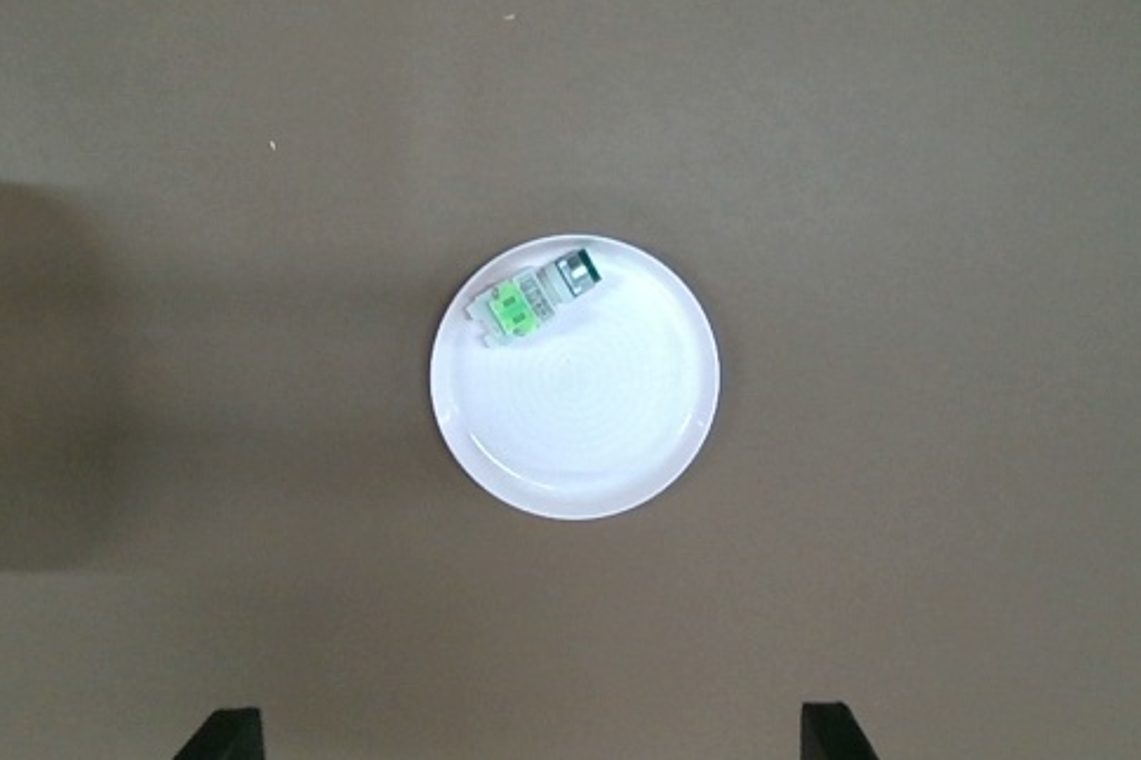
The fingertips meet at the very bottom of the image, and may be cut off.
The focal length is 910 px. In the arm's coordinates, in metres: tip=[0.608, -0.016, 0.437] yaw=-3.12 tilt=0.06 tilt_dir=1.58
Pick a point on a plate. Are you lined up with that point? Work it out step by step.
Plate: at (575, 422)
Where the gripper would land: (570, 368)
Offset right in the image: about 0.003 m
Offset up in the image: about -0.036 m
Image right, in the arm's axes = (cos(yaw), sin(yaw)) = (cos(-3.12), sin(-3.12)) = (-1.000, -0.022)
Image up, in the arm's axes = (-sin(yaw), cos(yaw)) = (0.022, -1.000)
Move = offset right * image right + offset up * image up = 0.003 * (-1.000, -0.022) + (-0.036) * (0.022, -1.000) = (-0.004, 0.036) m
New position = tip + move = (0.608, -0.016) + (-0.004, 0.036) = (0.604, 0.020) m
Length of the move = sqrt((-0.004)^2 + 0.036^2) = 0.036 m
Lined up (within 0.02 m)? 0.036 >= 0.02, so no
